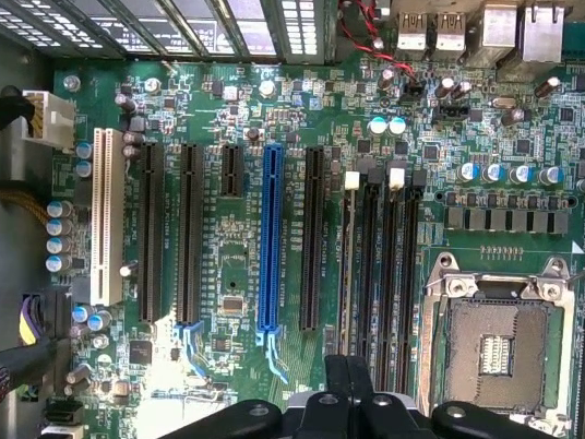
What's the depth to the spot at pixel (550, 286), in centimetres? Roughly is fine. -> 20 cm
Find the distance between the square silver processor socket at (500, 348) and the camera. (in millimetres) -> 208 mm
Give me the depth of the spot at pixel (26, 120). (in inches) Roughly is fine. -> 8 in
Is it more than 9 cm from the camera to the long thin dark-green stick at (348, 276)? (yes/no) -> yes
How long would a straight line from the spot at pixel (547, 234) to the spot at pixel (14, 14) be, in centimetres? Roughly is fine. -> 26 cm
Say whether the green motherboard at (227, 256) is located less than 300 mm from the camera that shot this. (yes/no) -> yes
